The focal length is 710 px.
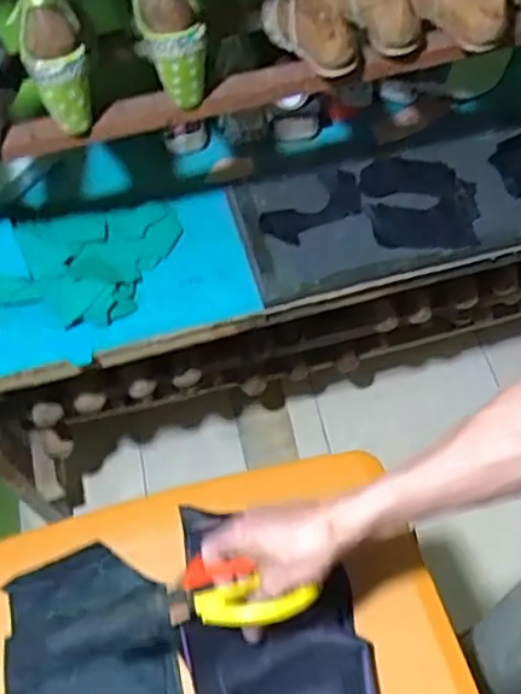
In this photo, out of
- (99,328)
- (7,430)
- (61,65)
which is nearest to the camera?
(61,65)

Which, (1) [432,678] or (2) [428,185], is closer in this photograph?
(1) [432,678]

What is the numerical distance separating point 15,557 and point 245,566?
27.7 centimetres

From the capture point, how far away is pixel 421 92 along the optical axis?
122.0 cm

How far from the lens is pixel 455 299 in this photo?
4.064 feet

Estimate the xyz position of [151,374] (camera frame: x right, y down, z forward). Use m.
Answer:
(-0.177, 0.047, 1.177)

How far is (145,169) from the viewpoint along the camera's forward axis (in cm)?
120.0

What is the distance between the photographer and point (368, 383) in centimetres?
164.3

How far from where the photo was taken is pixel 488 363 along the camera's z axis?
1.633m

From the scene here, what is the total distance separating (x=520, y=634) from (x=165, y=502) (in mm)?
374

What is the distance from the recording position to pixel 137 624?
668 mm

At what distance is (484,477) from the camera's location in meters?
0.484

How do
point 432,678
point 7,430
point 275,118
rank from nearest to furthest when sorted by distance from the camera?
point 432,678
point 275,118
point 7,430

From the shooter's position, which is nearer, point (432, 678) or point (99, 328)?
point (432, 678)

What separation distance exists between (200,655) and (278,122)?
85.1 centimetres

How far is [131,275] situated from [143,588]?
0.492 meters

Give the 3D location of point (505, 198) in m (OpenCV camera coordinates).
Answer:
(0.371, -0.223, 1.083)

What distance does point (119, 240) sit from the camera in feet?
3.475

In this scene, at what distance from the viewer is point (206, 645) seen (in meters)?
0.610

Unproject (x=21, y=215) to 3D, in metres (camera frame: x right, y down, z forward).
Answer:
(-0.346, -0.189, 1.063)

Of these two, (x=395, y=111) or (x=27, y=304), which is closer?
(x=27, y=304)

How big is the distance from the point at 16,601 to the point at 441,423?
1115 millimetres

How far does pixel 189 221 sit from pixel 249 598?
2.219ft
